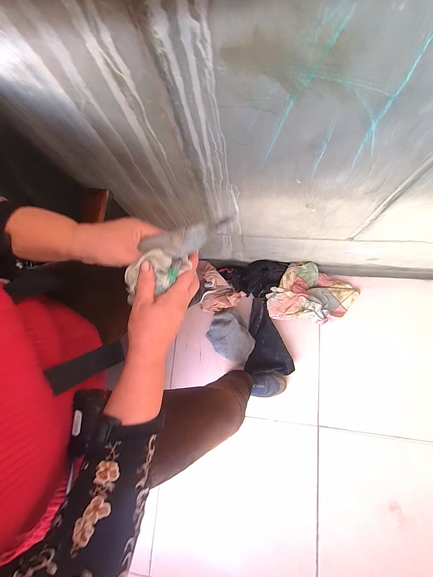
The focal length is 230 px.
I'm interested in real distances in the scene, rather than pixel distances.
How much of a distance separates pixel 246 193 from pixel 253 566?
54.79 inches

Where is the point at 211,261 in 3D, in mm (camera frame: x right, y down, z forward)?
(-23, -127, 1101)

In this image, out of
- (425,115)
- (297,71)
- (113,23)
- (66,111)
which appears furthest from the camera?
(66,111)

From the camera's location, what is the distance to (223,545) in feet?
3.22

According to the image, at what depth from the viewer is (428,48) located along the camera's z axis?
10.04 inches

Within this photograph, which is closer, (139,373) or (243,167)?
(139,373)

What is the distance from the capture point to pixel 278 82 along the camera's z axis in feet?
0.98

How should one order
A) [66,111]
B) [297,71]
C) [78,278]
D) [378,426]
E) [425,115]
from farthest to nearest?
[378,426]
[78,278]
[66,111]
[425,115]
[297,71]

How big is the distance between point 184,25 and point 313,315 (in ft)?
3.15

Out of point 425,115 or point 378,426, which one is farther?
point 378,426

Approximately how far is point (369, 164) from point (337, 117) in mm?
134

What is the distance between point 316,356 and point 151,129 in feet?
3.23

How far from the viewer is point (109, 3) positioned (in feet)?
0.78

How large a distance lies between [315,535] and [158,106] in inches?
58.56

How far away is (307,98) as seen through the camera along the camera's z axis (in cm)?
31.8

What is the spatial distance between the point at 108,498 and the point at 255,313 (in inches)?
32.76

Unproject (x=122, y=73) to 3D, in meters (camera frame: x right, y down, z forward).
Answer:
(-0.124, -0.284, 0.309)

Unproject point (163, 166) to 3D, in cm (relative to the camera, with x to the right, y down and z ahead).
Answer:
(-11.2, -25.4, 49.0)

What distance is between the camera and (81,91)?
0.34m

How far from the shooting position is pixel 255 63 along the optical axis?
280 mm

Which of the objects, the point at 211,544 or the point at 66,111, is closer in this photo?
the point at 66,111

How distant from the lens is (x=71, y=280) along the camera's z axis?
45.7cm

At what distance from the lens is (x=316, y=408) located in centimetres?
97.0
